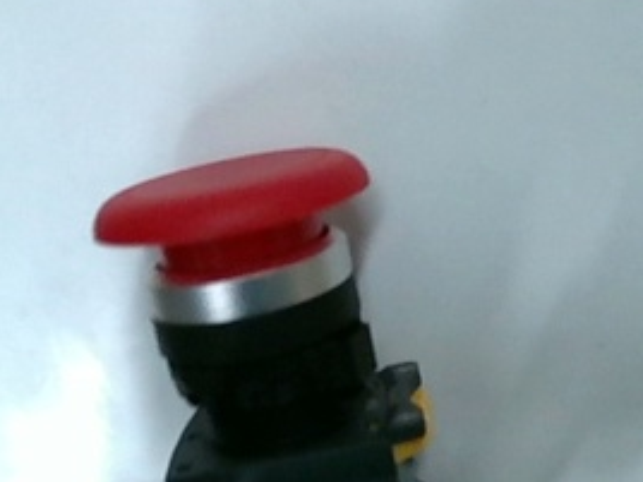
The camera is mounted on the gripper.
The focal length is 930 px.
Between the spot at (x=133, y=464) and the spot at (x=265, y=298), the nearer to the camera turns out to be the spot at (x=265, y=298).
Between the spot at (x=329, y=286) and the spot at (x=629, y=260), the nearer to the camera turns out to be the spot at (x=329, y=286).
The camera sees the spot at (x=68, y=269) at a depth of 8 inches.
